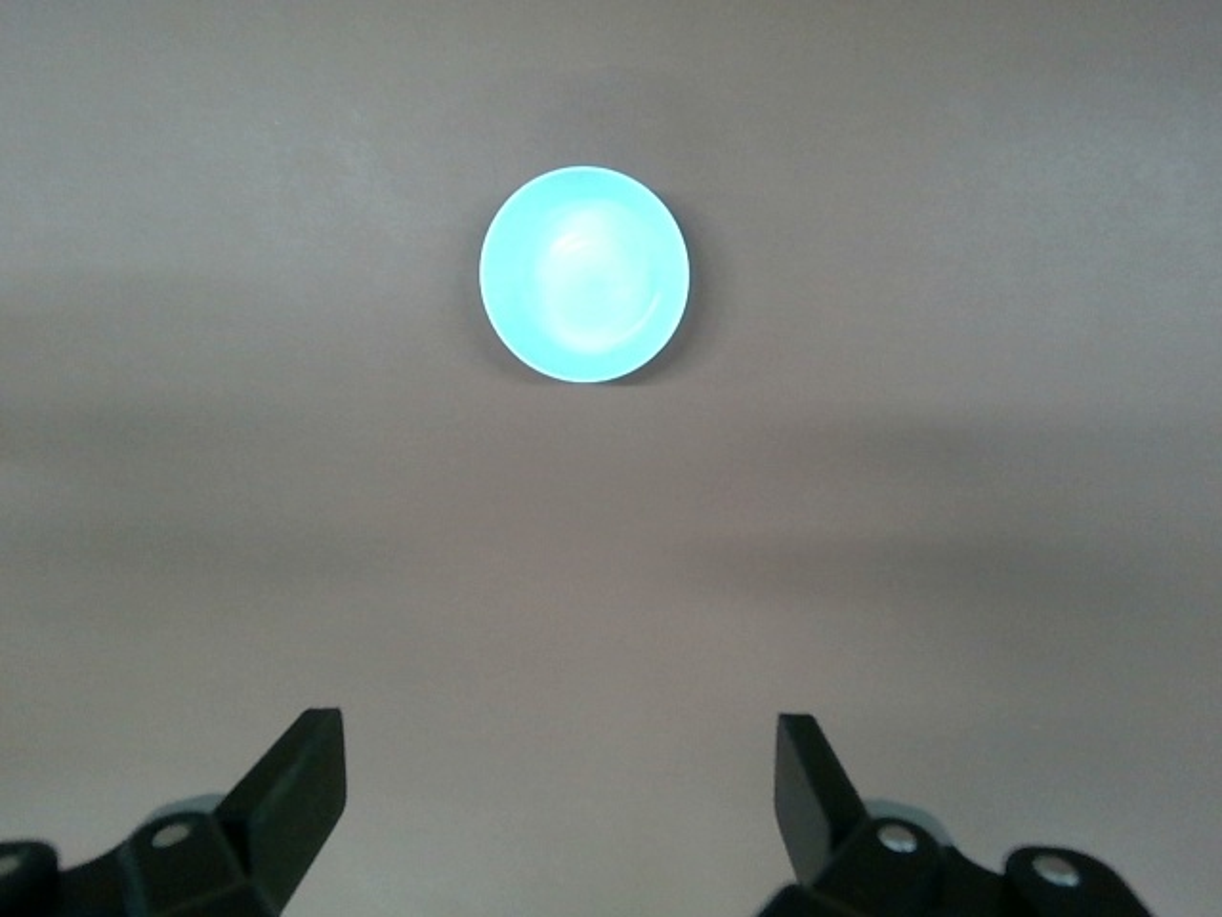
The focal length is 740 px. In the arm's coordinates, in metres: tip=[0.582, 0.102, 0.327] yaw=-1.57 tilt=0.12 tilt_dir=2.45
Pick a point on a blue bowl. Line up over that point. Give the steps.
Blue bowl: at (585, 274)
Spot straight below the gripper: (634, 446)
Gap right in the image ≈ -0.030 m
Gap up in the image ≈ 0.110 m
Image right, in the arm's axes = (cos(yaw), sin(yaw)) = (cos(-1.57), sin(-1.57)) = (0.001, -1.000)
Image up, in the arm's axes = (-sin(yaw), cos(yaw)) = (1.000, 0.001)
Move = gap right × image right + gap up × image up = -0.030 × (0.001, -1.000) + 0.110 × (1.000, 0.001) = (0.110, 0.030) m
Goal = tip + move = (0.582, 0.102) + (0.110, 0.030) = (0.692, 0.132) m
Length of the move = √(0.110² + 0.030²) = 0.114 m
Lined up before moving (within 0.02 m)? 0.114 ≥ 0.02, so no
